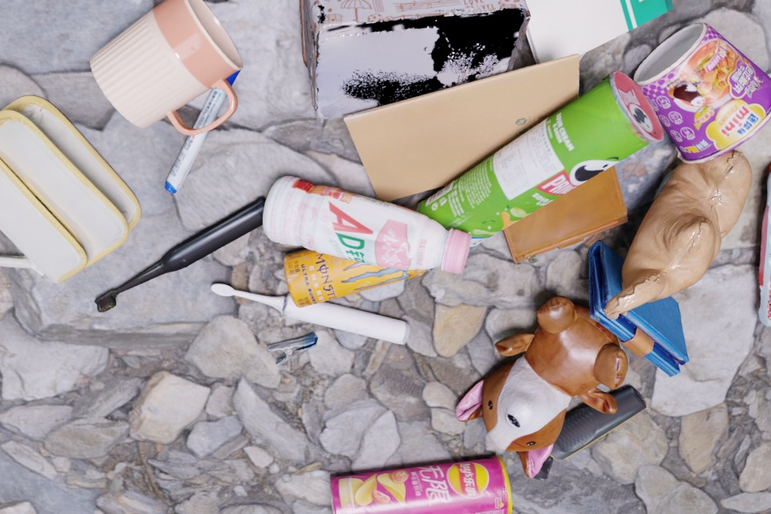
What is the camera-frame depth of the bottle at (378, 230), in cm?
71.0
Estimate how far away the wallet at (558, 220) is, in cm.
77.3
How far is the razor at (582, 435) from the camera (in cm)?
88.5
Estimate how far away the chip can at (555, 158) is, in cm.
68.8
